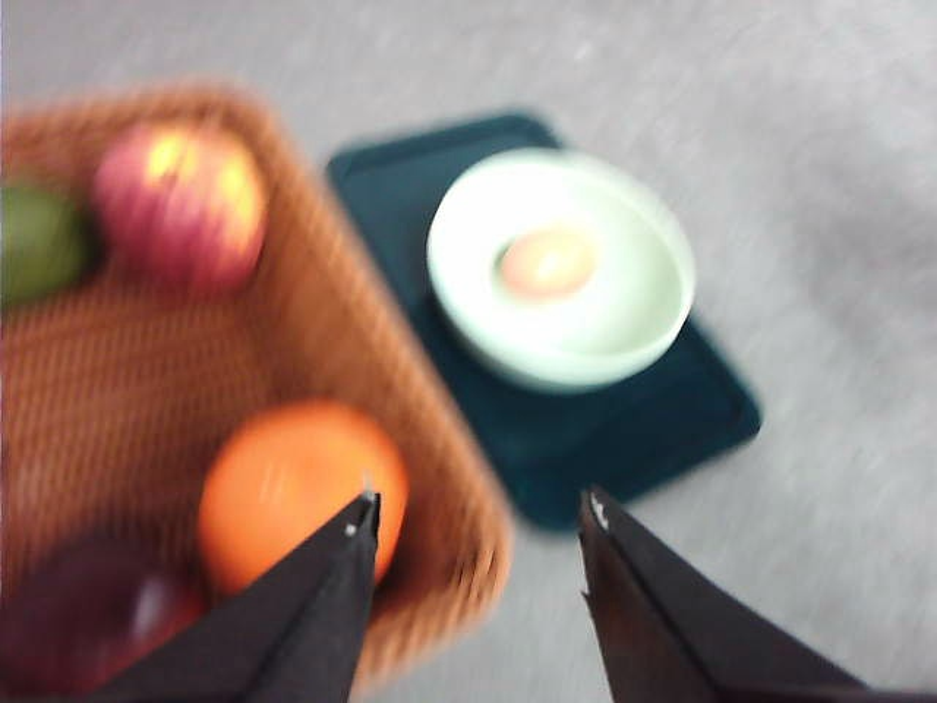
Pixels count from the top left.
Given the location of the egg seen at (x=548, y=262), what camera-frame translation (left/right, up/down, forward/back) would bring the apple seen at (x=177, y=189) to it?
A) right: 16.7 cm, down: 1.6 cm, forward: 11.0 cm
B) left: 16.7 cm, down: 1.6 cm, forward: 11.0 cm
A) right: 16.7 cm, down: 1.6 cm, forward: 11.0 cm
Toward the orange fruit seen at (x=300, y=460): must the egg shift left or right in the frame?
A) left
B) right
A) left
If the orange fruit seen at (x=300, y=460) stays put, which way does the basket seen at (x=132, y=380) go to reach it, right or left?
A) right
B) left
A) right
